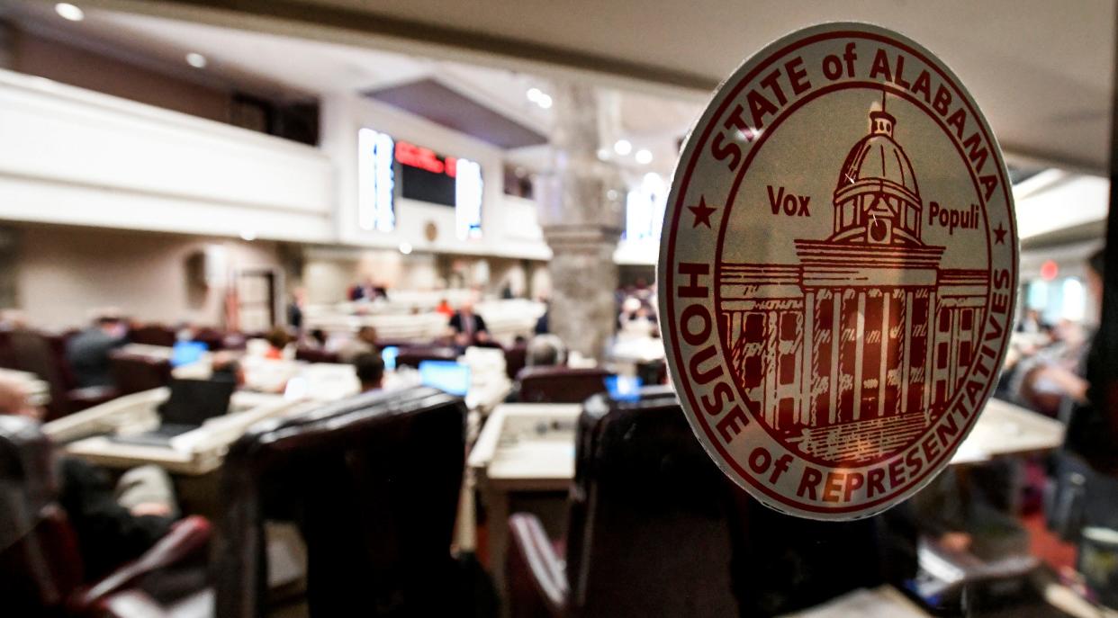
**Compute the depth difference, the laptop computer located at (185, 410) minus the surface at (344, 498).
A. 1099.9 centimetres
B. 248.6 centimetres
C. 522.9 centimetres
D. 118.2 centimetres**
D

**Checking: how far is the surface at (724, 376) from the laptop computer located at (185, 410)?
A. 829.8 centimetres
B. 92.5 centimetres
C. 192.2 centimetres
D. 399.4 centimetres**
C

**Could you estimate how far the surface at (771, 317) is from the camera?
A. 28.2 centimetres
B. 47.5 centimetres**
B

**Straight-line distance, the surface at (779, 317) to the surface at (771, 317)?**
0.6 centimetres

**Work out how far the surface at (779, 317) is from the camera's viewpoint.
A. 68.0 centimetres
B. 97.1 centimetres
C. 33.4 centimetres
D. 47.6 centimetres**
D

